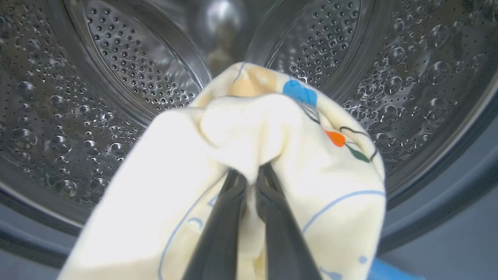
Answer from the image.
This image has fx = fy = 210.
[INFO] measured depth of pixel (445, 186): 113 millimetres.
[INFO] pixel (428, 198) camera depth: 119 millimetres.
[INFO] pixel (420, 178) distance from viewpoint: 126 millimetres.
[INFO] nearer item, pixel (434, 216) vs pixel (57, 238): Pixel (434, 216).
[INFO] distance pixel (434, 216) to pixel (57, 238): 261 millimetres.
